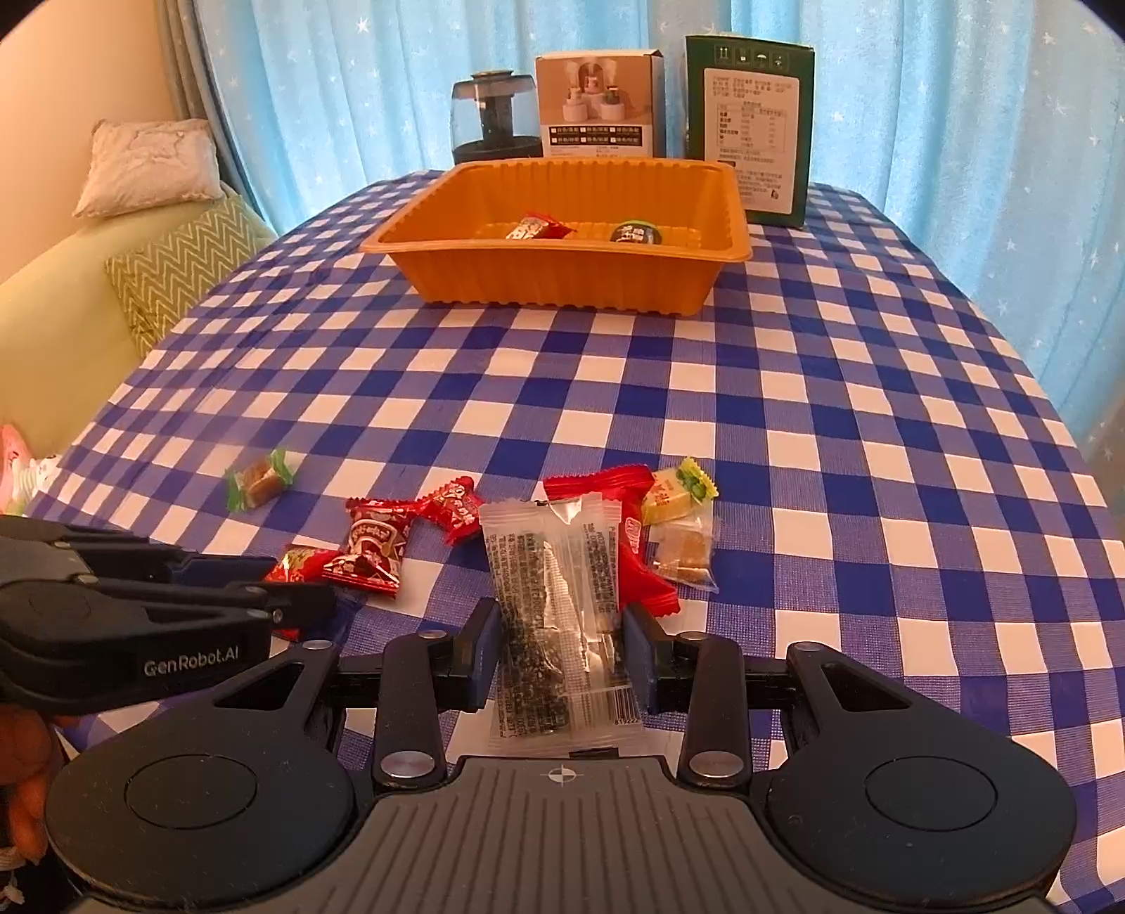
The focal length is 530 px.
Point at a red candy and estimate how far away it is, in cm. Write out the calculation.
Location: (451, 505)
Opposite edges: (433, 522), (480, 498)
Size in the image = √((480 - 433)² + (522 - 498)²) = 53 px
True size ≈ 2.4 cm
Distance = focal length · true size / size in the image = 530 · 2.4 / 53 = 24.0 cm
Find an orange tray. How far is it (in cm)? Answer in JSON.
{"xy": [501, 192], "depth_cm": 46.7}
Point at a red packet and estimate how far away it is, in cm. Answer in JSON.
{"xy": [623, 484], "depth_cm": 20.8}
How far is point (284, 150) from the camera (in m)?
1.070
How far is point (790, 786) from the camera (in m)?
0.050
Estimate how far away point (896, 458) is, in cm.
24.6
